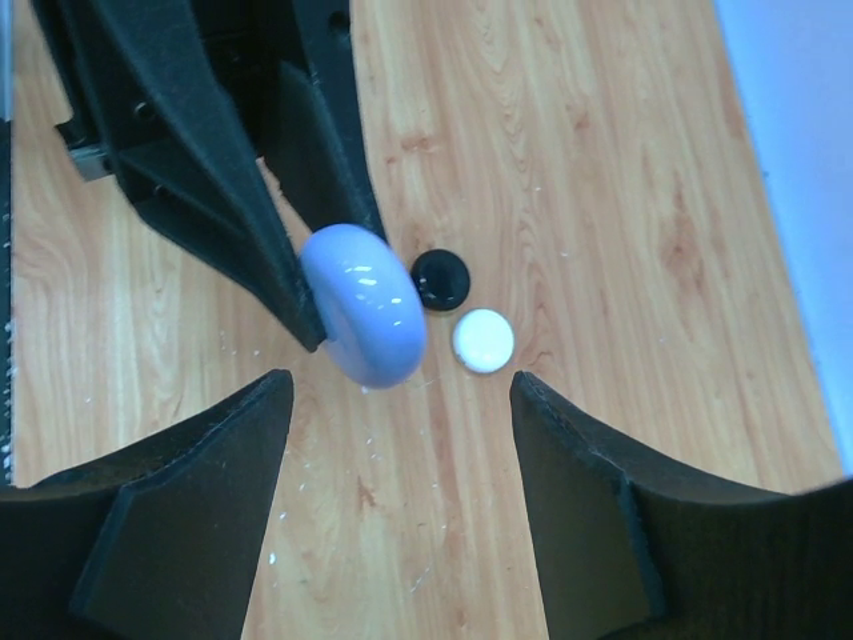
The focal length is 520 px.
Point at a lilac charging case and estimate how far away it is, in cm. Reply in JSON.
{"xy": [365, 294], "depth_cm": 13.1}
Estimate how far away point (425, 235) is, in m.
0.421
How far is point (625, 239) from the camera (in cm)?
49.7
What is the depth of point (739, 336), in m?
0.521
